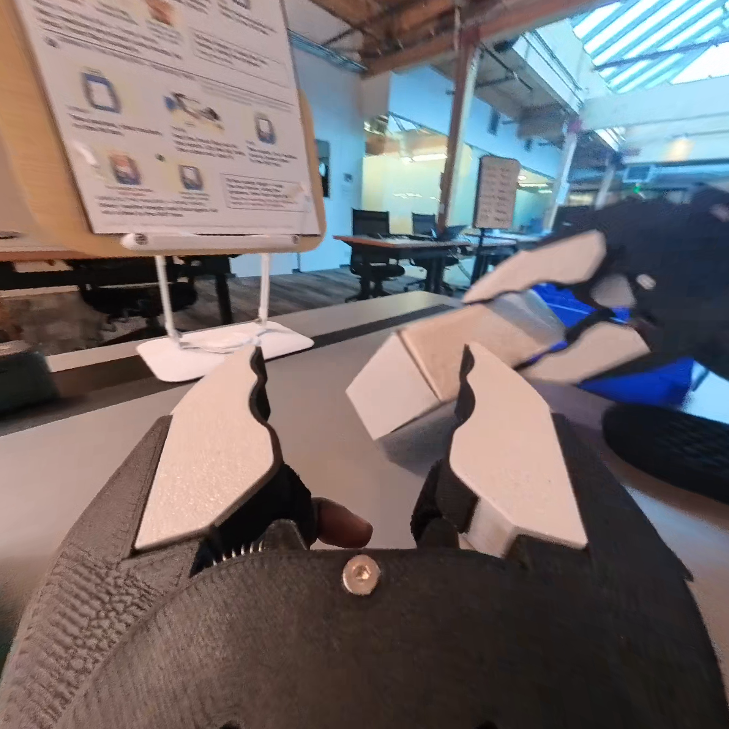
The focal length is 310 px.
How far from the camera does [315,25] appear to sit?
4.088 meters

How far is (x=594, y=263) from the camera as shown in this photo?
7.52 inches

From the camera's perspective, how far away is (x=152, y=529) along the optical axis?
2.34 inches

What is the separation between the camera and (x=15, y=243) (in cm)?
137.1

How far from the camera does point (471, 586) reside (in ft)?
0.157

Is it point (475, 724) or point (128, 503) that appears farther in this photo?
point (128, 503)

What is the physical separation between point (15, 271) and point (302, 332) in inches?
54.46

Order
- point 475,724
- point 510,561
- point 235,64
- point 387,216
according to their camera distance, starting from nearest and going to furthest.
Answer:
point 475,724
point 510,561
point 235,64
point 387,216

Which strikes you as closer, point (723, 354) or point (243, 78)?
point (723, 354)

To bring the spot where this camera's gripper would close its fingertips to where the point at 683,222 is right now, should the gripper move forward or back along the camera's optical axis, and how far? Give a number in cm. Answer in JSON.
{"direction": "forward", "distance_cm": 2.4}

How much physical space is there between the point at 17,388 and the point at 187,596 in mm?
403

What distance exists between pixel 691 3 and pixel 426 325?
7.367 meters

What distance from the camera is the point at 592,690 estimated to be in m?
0.038

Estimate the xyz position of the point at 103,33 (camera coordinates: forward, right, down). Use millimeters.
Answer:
(303, -258, -328)

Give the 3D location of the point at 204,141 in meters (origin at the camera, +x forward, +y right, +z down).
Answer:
(0.371, -0.195, -0.271)

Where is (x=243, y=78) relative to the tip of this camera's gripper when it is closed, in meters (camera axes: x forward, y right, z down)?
(0.250, -0.154, -0.358)

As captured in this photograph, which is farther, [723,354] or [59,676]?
[723,354]

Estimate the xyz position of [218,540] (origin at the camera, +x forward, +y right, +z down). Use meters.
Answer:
(0.060, -0.029, 0.035)

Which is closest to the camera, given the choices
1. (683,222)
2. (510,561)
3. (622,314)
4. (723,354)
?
(510,561)

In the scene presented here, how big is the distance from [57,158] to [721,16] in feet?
24.851

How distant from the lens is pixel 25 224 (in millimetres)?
3381

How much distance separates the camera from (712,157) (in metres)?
4.881

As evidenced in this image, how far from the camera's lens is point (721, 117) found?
4.559 metres

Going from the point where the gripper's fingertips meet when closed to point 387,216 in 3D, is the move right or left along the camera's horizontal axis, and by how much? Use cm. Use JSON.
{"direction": "right", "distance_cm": 26.2}

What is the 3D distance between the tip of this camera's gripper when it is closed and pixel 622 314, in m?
0.356

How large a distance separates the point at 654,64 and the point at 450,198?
4.100 metres

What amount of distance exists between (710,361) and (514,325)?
16.2 cm
